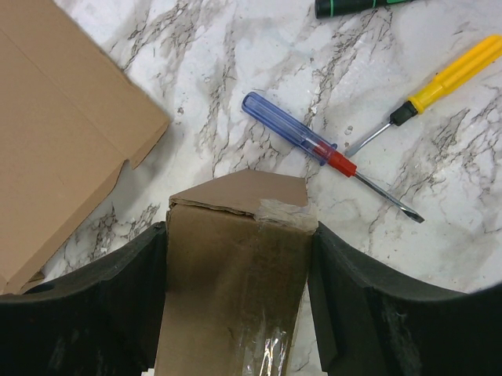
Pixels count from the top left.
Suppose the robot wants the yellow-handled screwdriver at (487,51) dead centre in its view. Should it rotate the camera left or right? right
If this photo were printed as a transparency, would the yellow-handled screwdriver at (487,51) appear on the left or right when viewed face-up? right
